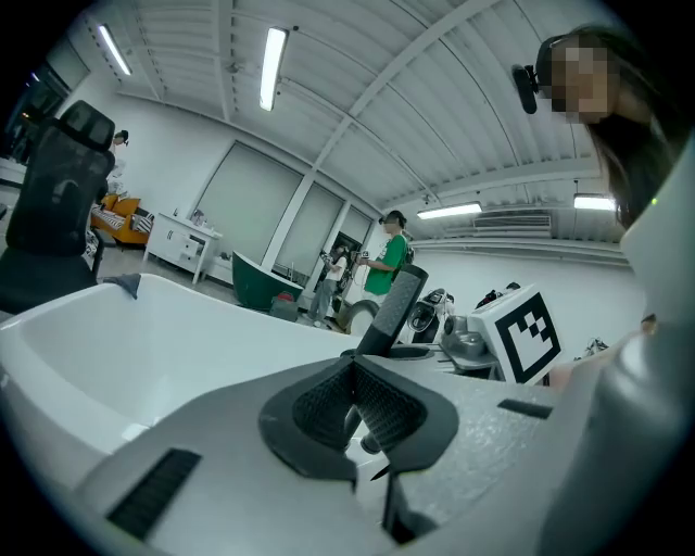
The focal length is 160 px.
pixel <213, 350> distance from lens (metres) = 0.58
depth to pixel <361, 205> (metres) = 3.61
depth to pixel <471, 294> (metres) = 2.86
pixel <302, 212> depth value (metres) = 3.15
